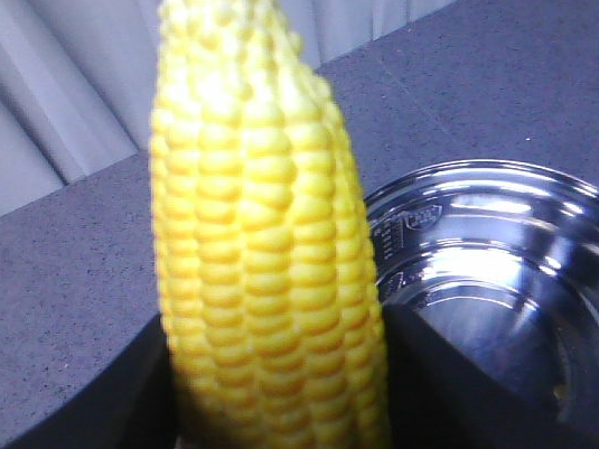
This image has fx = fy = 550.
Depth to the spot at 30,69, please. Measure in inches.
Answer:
19.7
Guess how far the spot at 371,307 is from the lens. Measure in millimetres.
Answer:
101
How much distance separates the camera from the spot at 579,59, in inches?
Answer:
24.1
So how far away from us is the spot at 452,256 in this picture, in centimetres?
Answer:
43.7
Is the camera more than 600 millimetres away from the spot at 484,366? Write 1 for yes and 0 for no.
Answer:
0
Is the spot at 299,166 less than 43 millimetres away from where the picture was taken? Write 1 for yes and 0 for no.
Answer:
0
